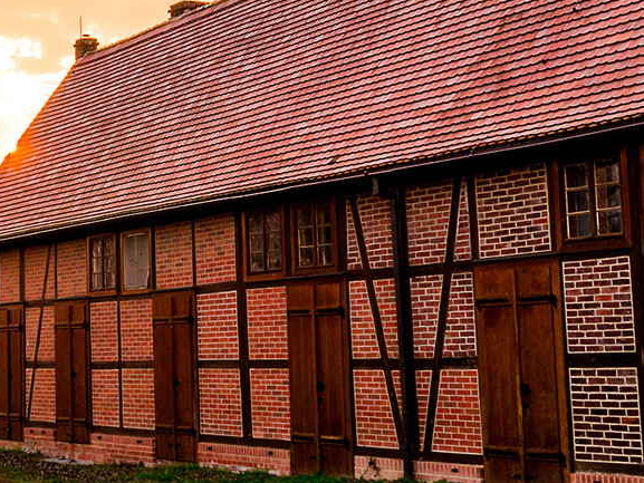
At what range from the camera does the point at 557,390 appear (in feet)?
38.2

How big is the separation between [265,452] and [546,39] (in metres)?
6.24

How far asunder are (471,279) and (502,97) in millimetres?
2048

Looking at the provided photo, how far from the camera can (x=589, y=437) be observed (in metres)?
11.5

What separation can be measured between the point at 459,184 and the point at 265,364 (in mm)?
3867

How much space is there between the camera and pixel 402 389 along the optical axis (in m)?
13.0

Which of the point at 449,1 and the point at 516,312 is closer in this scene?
the point at 516,312

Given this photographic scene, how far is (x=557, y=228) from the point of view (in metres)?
11.7

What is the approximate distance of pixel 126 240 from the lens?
1732cm

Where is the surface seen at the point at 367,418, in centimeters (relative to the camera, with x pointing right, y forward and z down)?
(49, 1342, 208)

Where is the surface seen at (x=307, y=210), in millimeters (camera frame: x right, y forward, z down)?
(-216, 14226, -402)

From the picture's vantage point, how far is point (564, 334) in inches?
457

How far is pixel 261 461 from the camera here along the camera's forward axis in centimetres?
1475

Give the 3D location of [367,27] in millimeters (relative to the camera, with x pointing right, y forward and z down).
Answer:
(614, 15975, -3059)

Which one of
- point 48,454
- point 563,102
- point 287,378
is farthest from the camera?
point 48,454

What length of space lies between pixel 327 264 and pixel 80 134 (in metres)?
8.51

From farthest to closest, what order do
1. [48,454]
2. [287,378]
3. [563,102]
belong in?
[48,454]
[287,378]
[563,102]

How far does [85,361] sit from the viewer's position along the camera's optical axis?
715 inches

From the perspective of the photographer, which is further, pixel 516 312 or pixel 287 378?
pixel 287 378

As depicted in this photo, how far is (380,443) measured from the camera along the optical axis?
13.3 meters

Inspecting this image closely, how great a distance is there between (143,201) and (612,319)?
770 cm

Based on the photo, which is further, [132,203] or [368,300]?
[132,203]

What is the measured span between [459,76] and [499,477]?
15.3 feet
